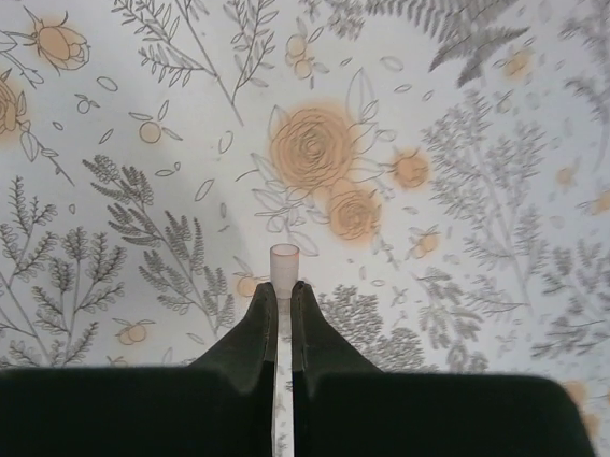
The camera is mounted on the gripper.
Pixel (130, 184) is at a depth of 7.5 inches.
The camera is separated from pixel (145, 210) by 7.7 inches.
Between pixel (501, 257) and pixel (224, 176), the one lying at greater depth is pixel (501, 257).
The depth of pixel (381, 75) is 8.3 inches.
